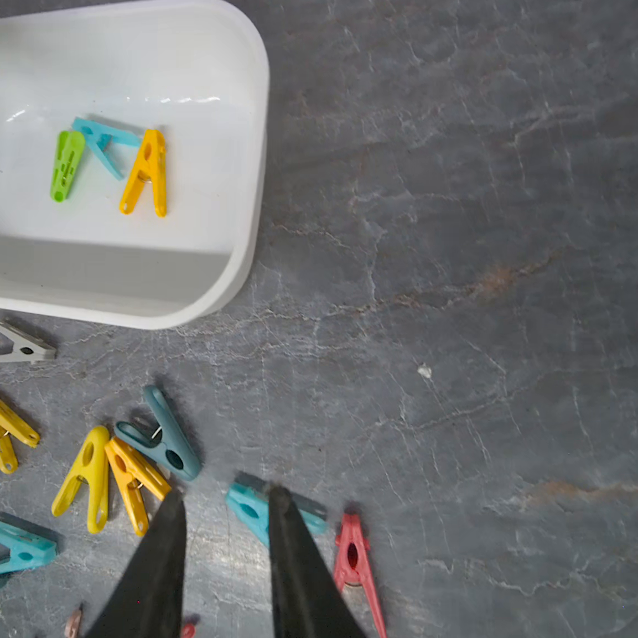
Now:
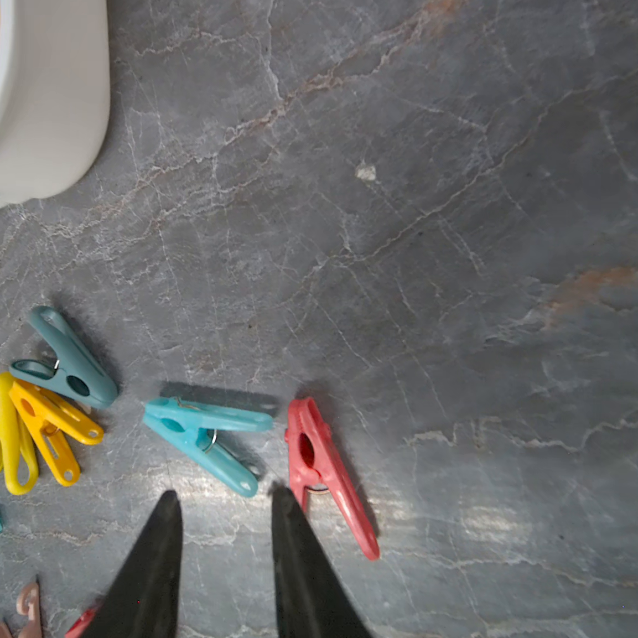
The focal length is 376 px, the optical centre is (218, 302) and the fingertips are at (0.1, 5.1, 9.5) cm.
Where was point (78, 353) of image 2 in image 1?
[177, 432]
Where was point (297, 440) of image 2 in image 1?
[347, 546]
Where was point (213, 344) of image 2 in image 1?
[288, 454]
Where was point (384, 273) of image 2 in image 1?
[424, 442]
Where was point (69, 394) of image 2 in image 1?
[162, 462]
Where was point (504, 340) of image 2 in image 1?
[495, 511]
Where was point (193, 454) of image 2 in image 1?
[259, 536]
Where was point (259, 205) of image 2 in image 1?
[345, 366]
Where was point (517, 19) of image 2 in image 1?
[534, 312]
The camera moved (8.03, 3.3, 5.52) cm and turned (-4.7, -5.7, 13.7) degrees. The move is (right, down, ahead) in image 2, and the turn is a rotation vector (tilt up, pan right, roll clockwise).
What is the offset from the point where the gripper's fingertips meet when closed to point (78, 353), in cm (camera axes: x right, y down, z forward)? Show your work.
In image 1: (177, 432)
Lens distortion: small
Without the rotation = (177, 432) rotated by (4.7, 5.7, -13.7) degrees = (242, 400)
Disparity in x = 242 − 78 = 164 px
Pixels from centre = 242 − 218 = 24 px
Depth = (focal length × move right − pixels from centre × move ahead) ÷ disparity = (376 × 8.03 − 24 × 5.52) ÷ 164 = (3019.28 − 132.48) ÷ 164 = 2886.8 ÷ 164 = 17.6 cm
Right of the camera ≈ -6.6 cm
Down from the camera ≈ 2.2 cm
Offset = (right, down, depth) − fingertips = (-6.6, 2.2, 17.6) − (0.1, 5.1, 9.5) = (-6.7, -2.9, 8.1) cm
Between the fingers? no
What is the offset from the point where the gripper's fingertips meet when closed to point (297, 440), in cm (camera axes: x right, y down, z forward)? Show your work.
In image 1: (347, 546)
Lens distortion: small
Without the rotation = (347, 546) rotated by (4.7, 5.7, -13.7) degrees = (435, 473)
Disparity in x = 435 − 297 = 138 px
Pixels from centre = 435 − 218 = 217 px
Depth = (focal length × move right − pixels from centre × move ahead) ÷ disparity = (376 × 8.03 − 217 × 5.52) ÷ 138 = (3019.28 − 1197.84) ÷ 138 = 1821.44 ÷ 138 = 13.2 cm
Right of the camera ≈ 2.8 cm
Down from the camera ≈ 4.5 cm
Offset = (right, down, depth) − fingertips = (2.8, 4.5, 13.2) − (0.1, 5.1, 9.5) = (2.7, -0.6, 3.7) cm
Between the fingers? no
